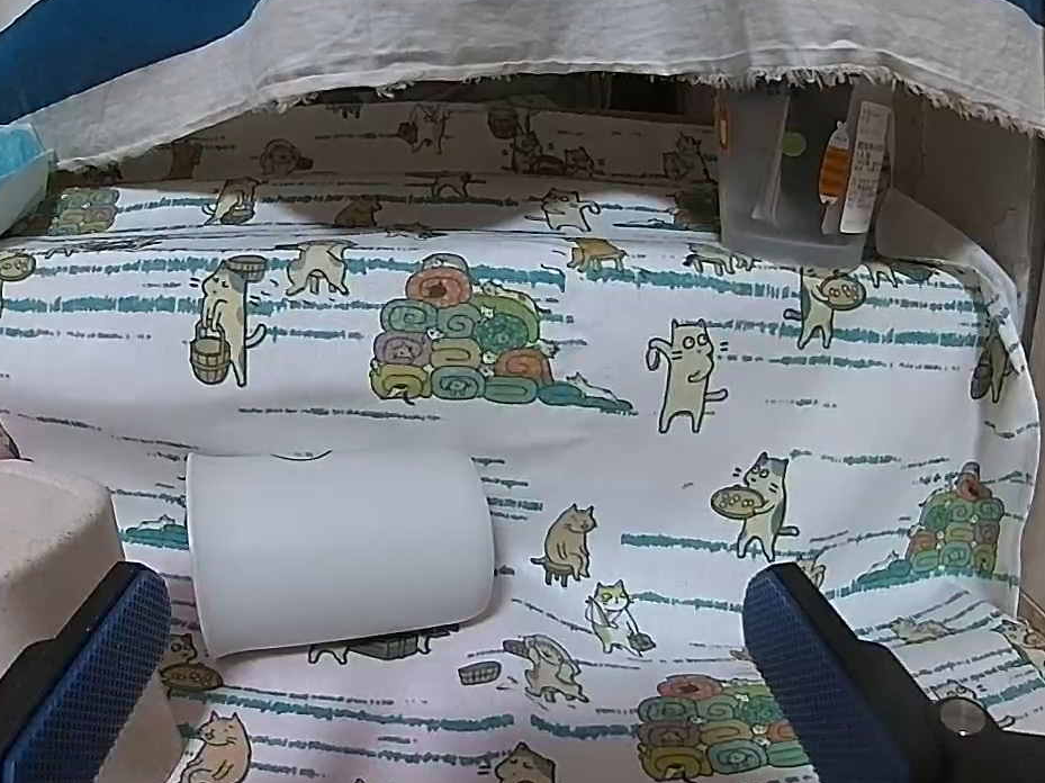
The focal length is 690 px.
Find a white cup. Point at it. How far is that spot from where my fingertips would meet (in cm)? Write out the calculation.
Where the fingertips would meet: pixel (464, 557), depth ≈ 12.9 cm
White cup: pixel (361, 543), depth ≈ 23.7 cm
Forward = object depth - fingertip depth = 23.7 - 12.9 = 10.8 cm
Right of the fingertips ≈ -3.5 cm
Down from the fingertips ≈ 2.6 cm
Total distance = √(forward² + right² + down²) = √(10.8² + (-3.5)² + 2.6²) = 11.6 cm
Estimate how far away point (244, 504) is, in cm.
23.0
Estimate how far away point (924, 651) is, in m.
0.246
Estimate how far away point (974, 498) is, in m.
0.308
